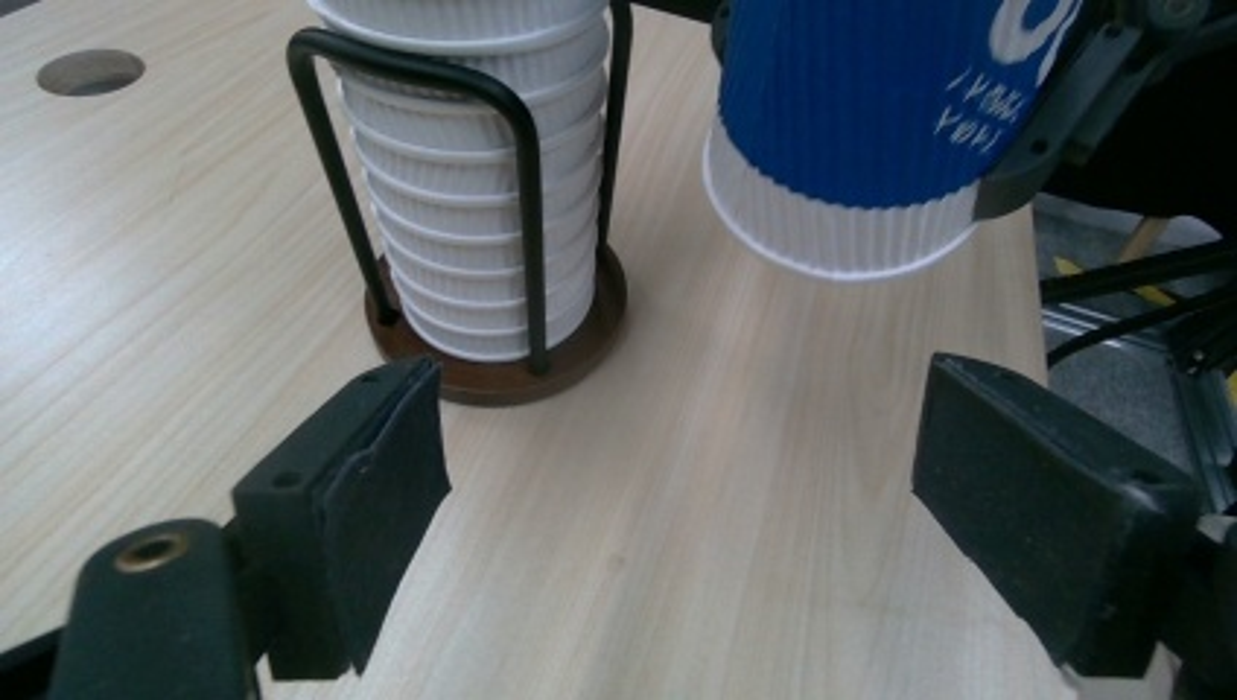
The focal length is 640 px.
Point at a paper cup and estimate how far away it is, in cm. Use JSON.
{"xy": [879, 91], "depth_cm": 11.2}
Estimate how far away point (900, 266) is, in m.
0.146
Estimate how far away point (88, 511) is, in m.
0.202
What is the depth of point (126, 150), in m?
0.310
